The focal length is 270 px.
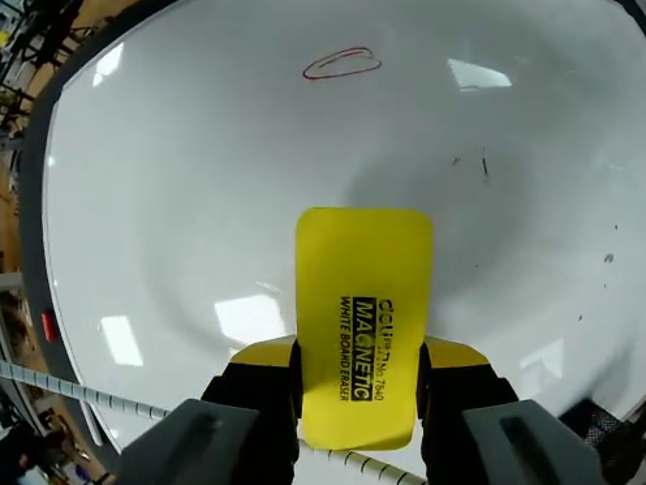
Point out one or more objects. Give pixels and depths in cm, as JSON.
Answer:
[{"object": "whiteboard", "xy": [198, 163], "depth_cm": 16.9}, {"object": "eraser", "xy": [362, 320], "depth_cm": 9.0}]

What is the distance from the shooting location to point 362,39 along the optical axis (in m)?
0.151

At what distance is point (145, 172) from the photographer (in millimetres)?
176

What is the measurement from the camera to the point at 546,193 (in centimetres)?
13.8

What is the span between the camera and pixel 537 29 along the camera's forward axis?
128 mm

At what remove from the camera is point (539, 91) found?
134mm

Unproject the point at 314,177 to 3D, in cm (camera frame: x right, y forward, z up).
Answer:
(-0.5, 15.9, 3.8)

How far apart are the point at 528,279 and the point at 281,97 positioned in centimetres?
20.2

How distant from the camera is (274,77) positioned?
6.30 inches

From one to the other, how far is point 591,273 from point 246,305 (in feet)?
0.832

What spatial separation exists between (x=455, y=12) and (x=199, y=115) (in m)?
0.212

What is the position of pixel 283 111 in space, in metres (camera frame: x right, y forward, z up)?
(-0.027, 0.160, 0.082)

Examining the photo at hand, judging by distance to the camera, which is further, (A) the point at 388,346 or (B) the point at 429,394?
(A) the point at 388,346

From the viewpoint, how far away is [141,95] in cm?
17.6

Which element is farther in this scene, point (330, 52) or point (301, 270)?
point (330, 52)

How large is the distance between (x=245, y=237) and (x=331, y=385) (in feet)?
0.344

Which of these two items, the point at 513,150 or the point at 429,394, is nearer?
the point at 429,394

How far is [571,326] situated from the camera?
0.451 feet
